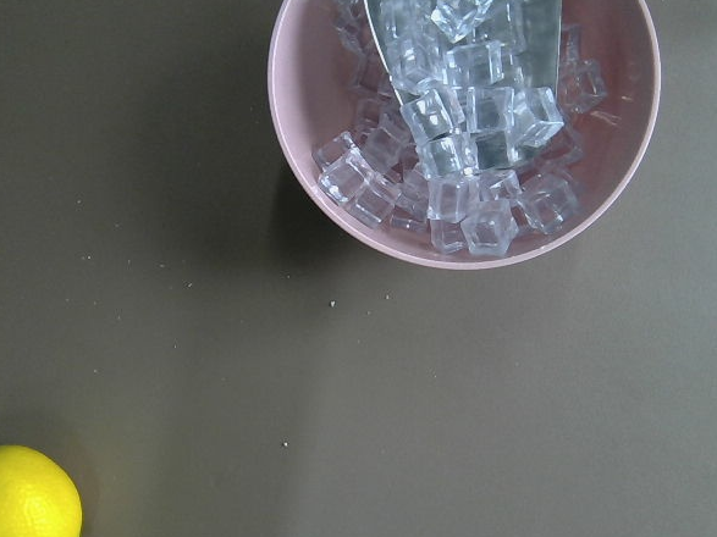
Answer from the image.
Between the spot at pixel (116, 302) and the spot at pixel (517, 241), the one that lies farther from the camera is the spot at pixel (116, 302).
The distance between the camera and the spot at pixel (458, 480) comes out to 38 centimeters.
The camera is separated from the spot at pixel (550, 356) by 38 centimeters.
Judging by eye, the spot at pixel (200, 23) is 39 centimeters from the camera.
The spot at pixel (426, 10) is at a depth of 30 centimeters.
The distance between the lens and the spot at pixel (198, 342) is 39 centimeters.
